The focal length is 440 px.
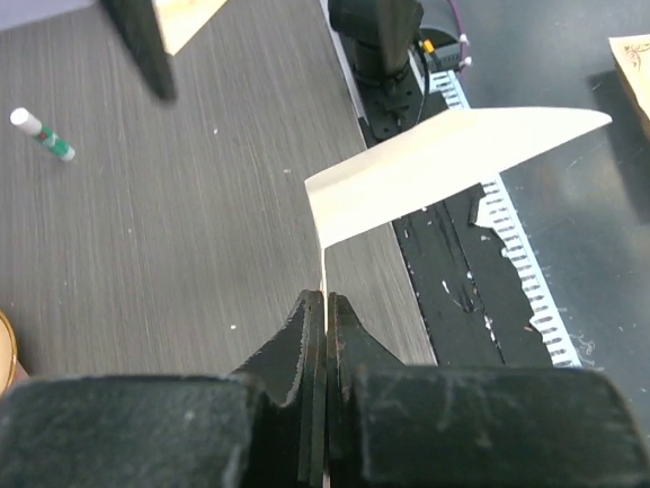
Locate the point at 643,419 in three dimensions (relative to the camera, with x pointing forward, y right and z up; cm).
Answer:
(38.4, 28.6, -15.8)

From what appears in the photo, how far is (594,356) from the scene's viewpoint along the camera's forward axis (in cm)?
40.6

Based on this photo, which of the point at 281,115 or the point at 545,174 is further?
the point at 281,115

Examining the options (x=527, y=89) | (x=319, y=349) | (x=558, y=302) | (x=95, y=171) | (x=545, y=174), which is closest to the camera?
(x=319, y=349)

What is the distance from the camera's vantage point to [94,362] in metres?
0.465

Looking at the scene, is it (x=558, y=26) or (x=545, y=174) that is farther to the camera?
(x=558, y=26)

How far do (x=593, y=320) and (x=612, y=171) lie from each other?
0.166 m

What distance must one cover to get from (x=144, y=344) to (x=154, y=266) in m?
0.085

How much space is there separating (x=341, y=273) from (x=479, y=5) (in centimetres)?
39.4

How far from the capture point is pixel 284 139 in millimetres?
530

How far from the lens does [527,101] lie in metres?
0.505

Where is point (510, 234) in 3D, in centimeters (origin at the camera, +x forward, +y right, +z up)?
(45.5, 19.4, 0.9)

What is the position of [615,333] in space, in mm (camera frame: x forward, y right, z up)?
(411, 277, -85)

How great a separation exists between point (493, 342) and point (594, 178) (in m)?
0.211

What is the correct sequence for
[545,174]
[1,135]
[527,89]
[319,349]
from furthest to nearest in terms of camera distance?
[1,135]
[527,89]
[545,174]
[319,349]

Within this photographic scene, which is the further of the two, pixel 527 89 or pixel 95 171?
pixel 95 171

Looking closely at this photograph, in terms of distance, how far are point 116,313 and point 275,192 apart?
218 mm

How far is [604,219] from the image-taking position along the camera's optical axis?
1.473 feet

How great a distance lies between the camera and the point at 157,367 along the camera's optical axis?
1.494ft

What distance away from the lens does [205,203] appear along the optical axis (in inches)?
20.20

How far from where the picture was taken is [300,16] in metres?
0.591

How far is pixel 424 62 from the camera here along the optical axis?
0.534 meters

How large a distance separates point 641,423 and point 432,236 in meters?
0.254
